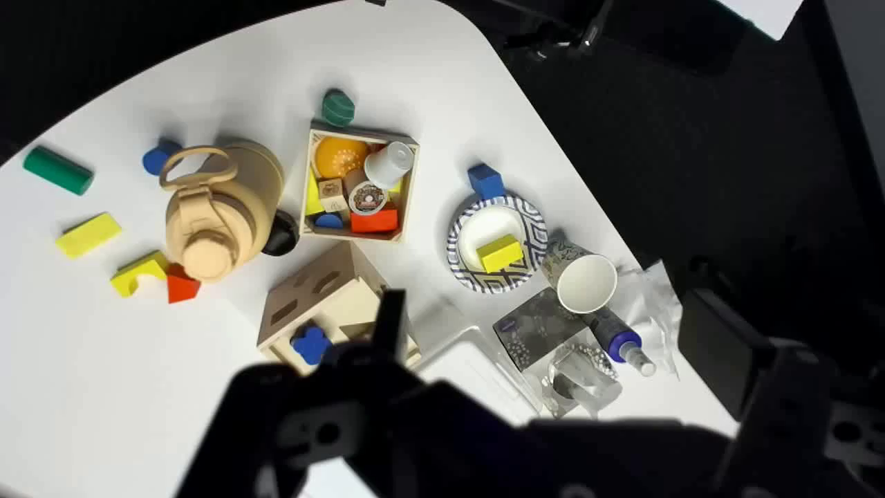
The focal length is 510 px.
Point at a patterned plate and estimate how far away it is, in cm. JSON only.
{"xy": [484, 282], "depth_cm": 74.6}
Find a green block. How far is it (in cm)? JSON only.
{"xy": [47, 164], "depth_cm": 56.2}
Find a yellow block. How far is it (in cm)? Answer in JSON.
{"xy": [90, 234], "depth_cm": 61.3}
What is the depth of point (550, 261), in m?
0.73
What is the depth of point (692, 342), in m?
0.15
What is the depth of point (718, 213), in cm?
179.2
